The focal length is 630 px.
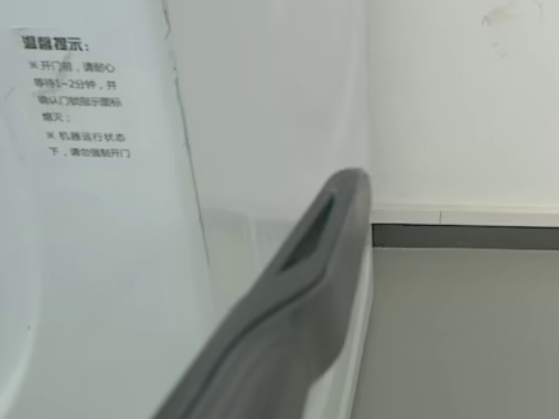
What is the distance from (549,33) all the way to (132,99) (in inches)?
27.04

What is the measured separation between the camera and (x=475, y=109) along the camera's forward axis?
86.4 centimetres

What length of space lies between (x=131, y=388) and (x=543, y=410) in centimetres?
53.3

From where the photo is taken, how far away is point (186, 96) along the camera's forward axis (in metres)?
0.257

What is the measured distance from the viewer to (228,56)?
0.298 m

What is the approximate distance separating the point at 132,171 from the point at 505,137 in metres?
0.712

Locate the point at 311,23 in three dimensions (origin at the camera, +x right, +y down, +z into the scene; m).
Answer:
(0.021, -0.134, 0.461)

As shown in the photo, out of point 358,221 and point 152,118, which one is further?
point 152,118

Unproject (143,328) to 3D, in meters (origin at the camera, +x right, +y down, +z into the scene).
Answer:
(-0.056, 0.051, 0.314)

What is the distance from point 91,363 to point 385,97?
25.40 inches

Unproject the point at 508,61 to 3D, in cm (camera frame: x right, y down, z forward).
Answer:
(30.2, -20.1, 81.3)

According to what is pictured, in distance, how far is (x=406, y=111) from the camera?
0.898 metres

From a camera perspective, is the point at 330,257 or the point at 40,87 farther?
the point at 40,87

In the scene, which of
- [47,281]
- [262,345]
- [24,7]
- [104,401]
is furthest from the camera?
[104,401]

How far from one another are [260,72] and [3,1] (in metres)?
0.131

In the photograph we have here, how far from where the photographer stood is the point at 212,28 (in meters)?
0.278

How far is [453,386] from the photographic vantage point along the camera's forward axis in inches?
29.87

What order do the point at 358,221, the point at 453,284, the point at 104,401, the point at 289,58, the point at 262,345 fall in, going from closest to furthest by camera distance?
the point at 262,345 → the point at 358,221 → the point at 104,401 → the point at 289,58 → the point at 453,284

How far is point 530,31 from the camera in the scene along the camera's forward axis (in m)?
0.783

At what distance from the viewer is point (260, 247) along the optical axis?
35.9 cm

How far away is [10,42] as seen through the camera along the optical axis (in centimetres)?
25.1

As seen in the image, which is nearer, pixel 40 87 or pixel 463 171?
pixel 40 87

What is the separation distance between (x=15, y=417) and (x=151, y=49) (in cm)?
21.5
